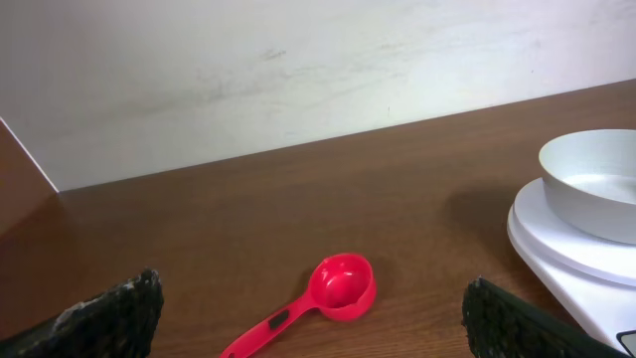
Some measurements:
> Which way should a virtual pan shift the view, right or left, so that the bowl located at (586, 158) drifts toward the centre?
right
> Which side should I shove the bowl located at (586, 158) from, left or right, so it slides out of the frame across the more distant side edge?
right
